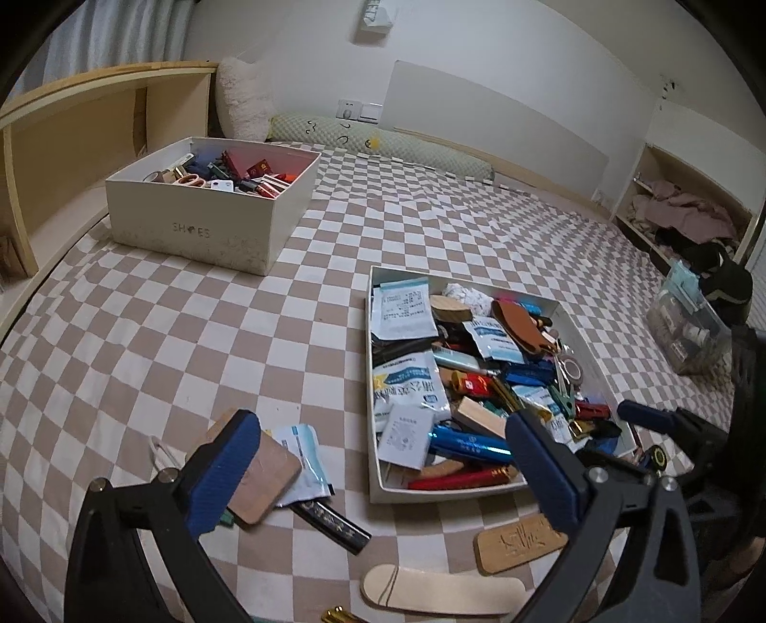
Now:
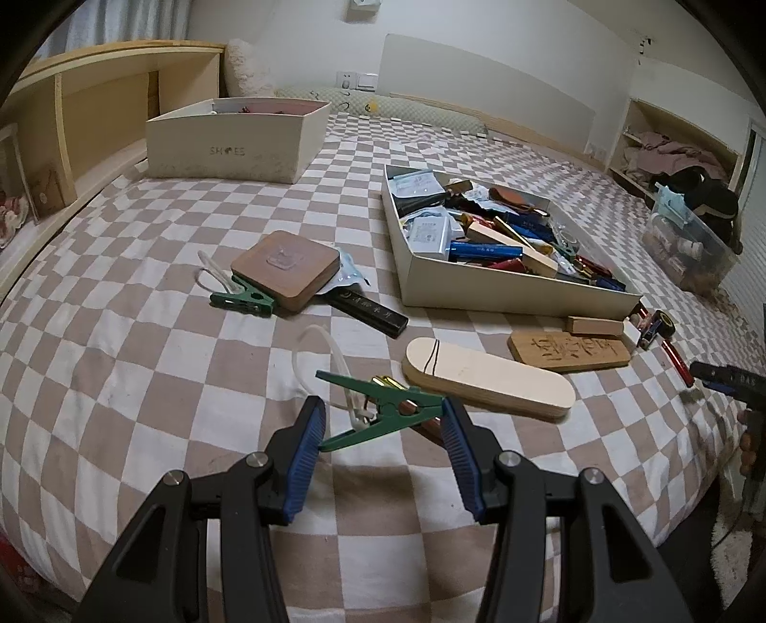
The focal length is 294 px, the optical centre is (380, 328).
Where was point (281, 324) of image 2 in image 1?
[243, 537]
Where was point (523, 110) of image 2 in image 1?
[533, 154]
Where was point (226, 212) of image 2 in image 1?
[182, 335]
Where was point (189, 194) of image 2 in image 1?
[147, 290]
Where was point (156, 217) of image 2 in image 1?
[110, 330]
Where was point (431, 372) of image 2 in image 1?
[385, 602]
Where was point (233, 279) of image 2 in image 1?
hidden
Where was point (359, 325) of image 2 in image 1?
[321, 540]
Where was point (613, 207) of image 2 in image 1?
[619, 271]
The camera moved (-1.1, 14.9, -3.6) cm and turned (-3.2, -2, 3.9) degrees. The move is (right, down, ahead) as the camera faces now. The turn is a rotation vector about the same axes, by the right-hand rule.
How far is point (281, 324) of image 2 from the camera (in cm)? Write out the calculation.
Match in image 1: (243, 537)
Lens distortion: too large to triangulate
Depth by eye ≈ 20.1 cm
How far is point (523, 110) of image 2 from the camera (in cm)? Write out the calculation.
Match in image 1: (533, 154)
Lens distortion: too large to triangulate
Depth by eye ≈ 101.4 cm
